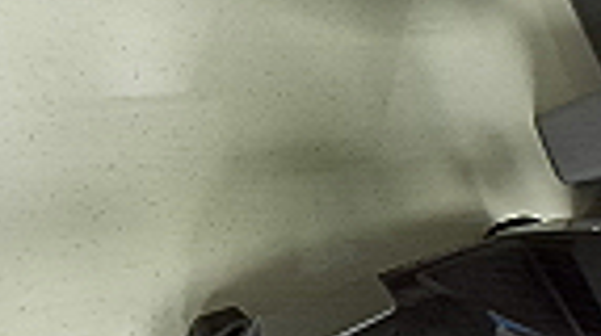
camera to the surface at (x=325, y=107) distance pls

729 millimetres.

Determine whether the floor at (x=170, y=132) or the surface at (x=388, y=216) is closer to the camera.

The floor at (x=170, y=132).

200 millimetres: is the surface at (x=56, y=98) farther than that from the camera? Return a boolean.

True

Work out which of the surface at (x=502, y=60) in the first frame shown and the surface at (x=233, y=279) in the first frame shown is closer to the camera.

The surface at (x=233, y=279) in the first frame shown.

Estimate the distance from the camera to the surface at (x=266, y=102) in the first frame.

683 millimetres.

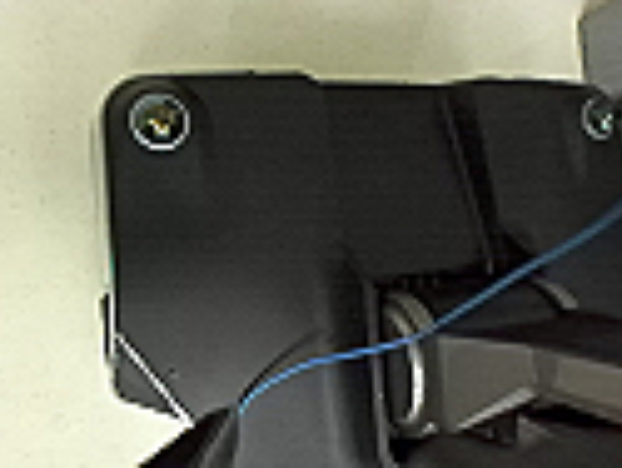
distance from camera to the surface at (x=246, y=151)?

448 millimetres.

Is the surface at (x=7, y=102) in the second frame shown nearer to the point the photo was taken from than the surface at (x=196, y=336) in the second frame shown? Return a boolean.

False

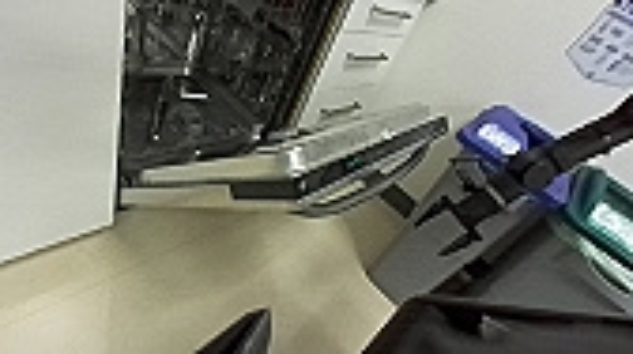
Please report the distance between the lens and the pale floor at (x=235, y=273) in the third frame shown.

1093 millimetres.

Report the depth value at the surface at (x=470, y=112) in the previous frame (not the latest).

550 millimetres.

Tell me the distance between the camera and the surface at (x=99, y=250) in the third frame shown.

1013 millimetres.

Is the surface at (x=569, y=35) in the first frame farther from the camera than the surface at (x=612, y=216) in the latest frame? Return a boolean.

True

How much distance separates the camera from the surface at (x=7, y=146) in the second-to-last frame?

632 millimetres.

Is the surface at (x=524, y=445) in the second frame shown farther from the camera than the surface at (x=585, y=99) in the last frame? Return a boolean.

False

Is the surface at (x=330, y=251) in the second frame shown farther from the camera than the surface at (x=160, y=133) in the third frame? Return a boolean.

False

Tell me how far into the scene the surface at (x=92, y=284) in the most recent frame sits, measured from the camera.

944 millimetres.

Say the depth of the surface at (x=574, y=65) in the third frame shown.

1127 millimetres.

